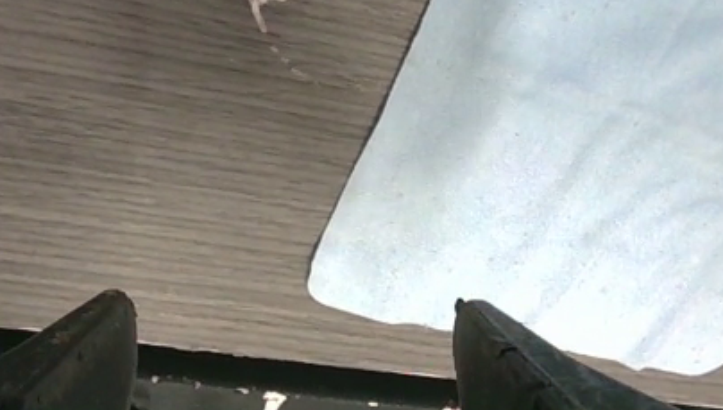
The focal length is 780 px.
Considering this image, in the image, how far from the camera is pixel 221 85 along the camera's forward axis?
15.9 cm

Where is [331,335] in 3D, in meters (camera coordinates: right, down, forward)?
(-0.008, 0.035, 0.207)

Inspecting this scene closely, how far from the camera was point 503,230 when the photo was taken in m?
0.195

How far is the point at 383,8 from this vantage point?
0.511 feet

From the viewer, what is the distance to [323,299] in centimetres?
19.8

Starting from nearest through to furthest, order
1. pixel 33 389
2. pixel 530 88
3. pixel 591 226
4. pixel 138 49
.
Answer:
pixel 33 389
pixel 138 49
pixel 530 88
pixel 591 226

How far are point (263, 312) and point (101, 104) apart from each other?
7.0 centimetres

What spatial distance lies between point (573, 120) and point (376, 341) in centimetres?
7.8

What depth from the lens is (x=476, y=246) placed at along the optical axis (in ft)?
0.646

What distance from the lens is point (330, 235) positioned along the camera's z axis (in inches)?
7.36

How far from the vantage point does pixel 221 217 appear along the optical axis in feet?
0.584

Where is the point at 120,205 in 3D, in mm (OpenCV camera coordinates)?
(-55, 0, 172)

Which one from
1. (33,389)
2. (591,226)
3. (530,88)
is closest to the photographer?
(33,389)

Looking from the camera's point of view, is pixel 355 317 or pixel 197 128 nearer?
pixel 197 128

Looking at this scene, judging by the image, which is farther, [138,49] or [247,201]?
[247,201]

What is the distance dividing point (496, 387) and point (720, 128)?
105 millimetres

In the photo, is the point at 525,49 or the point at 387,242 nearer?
the point at 525,49

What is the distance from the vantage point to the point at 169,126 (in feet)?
0.532

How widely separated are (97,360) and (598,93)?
12.1 cm

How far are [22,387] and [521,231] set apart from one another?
0.435ft

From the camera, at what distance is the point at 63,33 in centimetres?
14.7

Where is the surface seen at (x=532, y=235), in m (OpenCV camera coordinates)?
(0.043, 0.008, 0.198)
